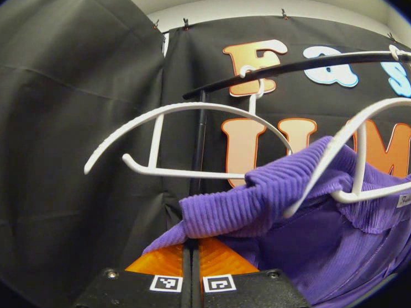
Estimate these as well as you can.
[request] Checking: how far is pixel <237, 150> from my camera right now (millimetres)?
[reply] 572 mm.
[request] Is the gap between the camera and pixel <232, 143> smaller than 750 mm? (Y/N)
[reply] Y.
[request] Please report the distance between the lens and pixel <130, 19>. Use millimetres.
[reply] 505 mm.
